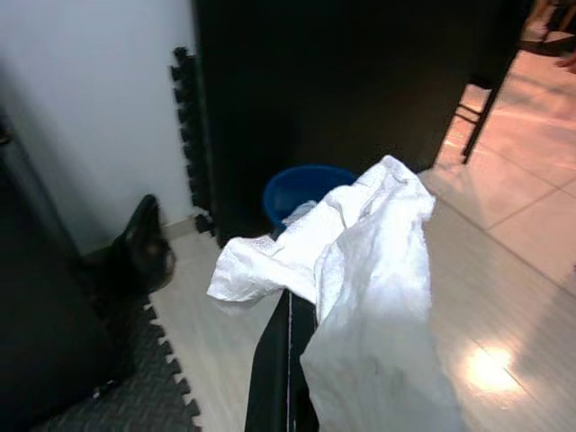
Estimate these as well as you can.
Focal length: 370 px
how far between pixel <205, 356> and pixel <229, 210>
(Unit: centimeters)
39.1 centimeters
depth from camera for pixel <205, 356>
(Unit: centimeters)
91.0 centimeters
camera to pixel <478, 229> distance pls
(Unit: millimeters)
1315 millimeters
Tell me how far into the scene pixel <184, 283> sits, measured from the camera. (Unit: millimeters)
1055 millimeters
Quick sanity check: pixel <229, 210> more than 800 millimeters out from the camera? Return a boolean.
true
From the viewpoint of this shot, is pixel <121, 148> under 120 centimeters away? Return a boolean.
true
